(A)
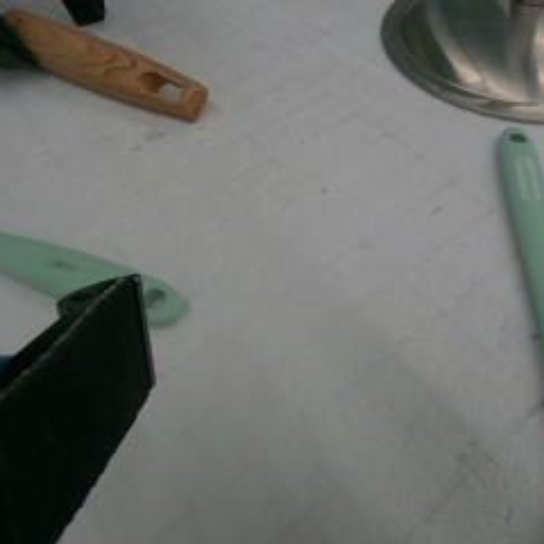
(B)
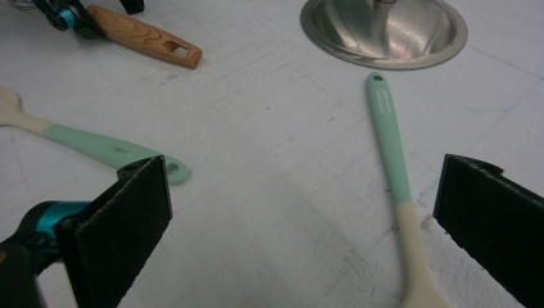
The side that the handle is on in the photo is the left.
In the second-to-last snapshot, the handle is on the left.
